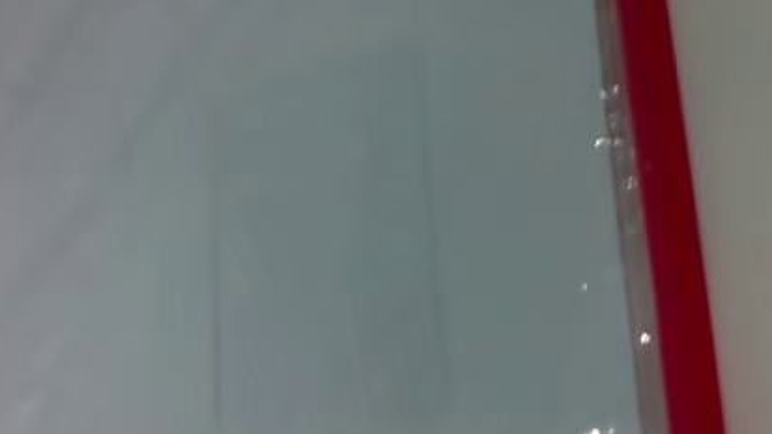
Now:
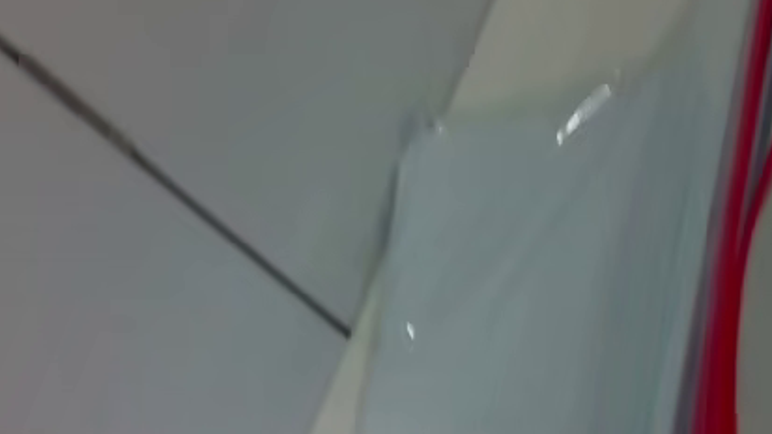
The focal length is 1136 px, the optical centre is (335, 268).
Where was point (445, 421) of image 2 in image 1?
[22, 107]
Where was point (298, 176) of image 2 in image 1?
out of view
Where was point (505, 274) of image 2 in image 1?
out of view
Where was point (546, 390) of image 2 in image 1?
[116, 54]
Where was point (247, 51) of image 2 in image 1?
out of view
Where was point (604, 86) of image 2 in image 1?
out of view
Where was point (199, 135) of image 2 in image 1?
out of view
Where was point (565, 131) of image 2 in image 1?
out of view
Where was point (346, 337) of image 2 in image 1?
out of view
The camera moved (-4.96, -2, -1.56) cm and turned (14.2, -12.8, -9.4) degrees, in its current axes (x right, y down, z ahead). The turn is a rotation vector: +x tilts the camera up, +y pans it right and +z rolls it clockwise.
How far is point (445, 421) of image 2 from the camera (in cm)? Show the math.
In image 1: (22, 107)
Lens distortion: small
Corrected for the turn = (22, 107) rotated by (-14.2, 12.8, 9.4) degrees = (291, 364)
Disparity in x = 291 − 445 = -154 px
Pixels from centre = 291 − 335 = -44 px
Depth = (focal length × move right − pixels from centre × move ahead) ÷ disparity = (1136 × (-4.96) − (-44) × (-1.56)) ÷ (-154) = (-5634.56 − 68.64) ÷ (-154) = -5703.2 ÷ (-154) = 37.0 cm
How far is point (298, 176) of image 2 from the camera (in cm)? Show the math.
In image 1: out of view, so can't triangulate
Depth ≈ 39.4 cm
